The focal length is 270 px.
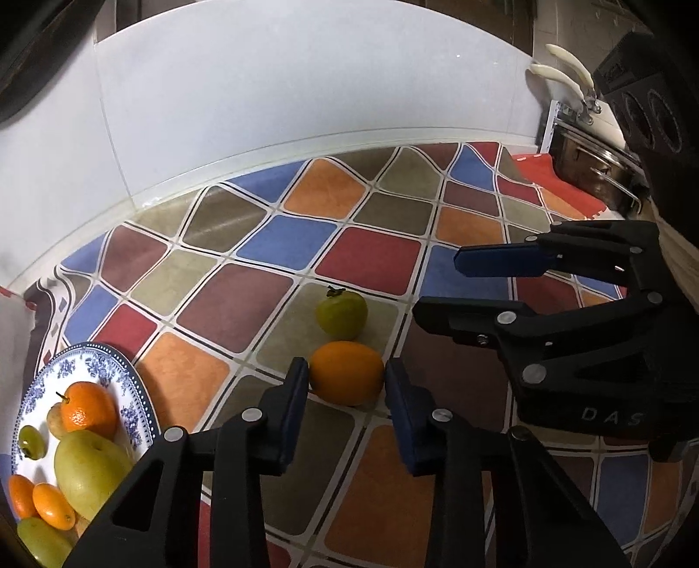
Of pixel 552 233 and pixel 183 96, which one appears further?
pixel 183 96

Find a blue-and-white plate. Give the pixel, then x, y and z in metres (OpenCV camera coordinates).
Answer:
[136,393], at (-0.121, 0.056, 0.113)

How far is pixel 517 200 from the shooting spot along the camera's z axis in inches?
11.18

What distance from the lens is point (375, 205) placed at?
262 millimetres

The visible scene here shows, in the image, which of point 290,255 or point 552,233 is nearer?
point 552,233

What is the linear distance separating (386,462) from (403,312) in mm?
92

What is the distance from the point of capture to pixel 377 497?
95 millimetres

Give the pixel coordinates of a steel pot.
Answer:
(599, 175)

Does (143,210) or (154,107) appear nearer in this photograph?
(154,107)

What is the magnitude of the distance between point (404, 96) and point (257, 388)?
34.8cm

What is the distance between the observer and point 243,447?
0.063 metres

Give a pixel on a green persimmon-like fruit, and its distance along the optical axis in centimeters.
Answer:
(342, 313), 14.0 centimeters

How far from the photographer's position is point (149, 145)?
6.95 inches

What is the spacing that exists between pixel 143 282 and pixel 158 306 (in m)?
0.048

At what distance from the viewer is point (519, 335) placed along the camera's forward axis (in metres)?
0.070

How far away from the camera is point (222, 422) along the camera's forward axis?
11.8 centimetres

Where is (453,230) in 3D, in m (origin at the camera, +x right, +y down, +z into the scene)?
(0.100, -0.062, 0.231)

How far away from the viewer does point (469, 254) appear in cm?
13.7

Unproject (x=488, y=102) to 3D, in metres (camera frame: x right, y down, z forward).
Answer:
(0.233, -0.318, 0.306)

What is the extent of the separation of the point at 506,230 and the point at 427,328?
19.0cm

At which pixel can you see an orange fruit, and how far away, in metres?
(347,372), 0.112 metres
